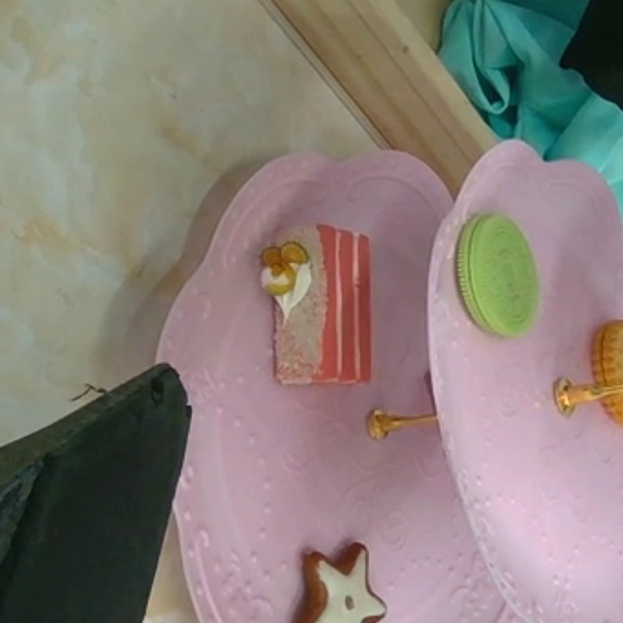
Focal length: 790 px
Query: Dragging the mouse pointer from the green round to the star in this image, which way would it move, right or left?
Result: left
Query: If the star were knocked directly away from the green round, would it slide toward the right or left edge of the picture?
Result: left
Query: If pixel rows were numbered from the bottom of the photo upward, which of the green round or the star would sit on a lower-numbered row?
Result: the star
